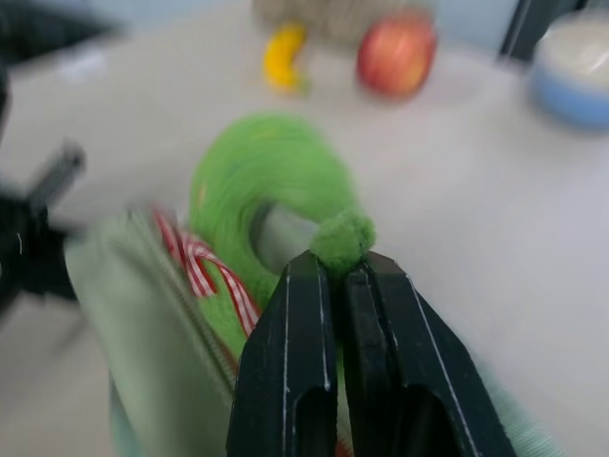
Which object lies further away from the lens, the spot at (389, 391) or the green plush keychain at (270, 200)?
the green plush keychain at (270, 200)
